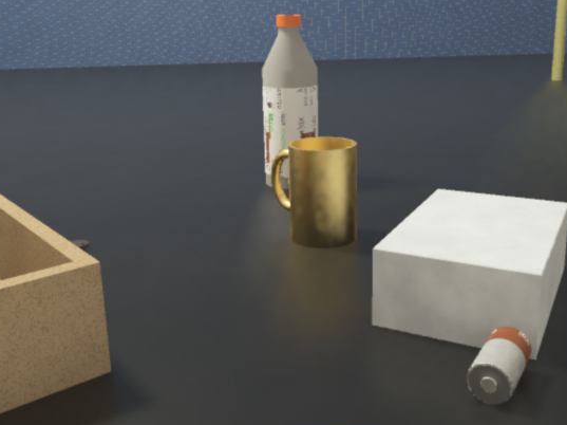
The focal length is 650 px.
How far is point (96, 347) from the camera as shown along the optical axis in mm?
414

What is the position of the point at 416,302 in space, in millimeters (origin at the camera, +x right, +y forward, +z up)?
(91, 452, -62)

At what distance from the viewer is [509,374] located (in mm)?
371

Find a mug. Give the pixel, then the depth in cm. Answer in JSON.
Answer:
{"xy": [319, 190], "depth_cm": 60.7}

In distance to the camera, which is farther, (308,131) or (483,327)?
(308,131)

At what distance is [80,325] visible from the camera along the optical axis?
0.403 meters

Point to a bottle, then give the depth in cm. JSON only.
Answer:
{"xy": [288, 94], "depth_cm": 79.1}

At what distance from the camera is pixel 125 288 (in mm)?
548

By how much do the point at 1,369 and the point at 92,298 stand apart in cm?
6.3

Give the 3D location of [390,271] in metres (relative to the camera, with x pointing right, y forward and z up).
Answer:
(0.074, 0.455, -0.040)

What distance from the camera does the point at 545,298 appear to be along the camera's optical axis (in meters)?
0.440

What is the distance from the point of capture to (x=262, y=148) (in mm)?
1066

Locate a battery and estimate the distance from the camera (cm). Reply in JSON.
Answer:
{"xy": [498, 366], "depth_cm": 37.1}

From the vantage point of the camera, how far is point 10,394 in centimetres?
38.5

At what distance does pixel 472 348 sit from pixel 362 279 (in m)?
0.131

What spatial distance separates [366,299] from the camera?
515 millimetres

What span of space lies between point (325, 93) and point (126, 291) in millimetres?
1249

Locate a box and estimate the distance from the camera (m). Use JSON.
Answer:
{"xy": [471, 268], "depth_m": 0.426}

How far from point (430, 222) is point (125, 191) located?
0.458 meters
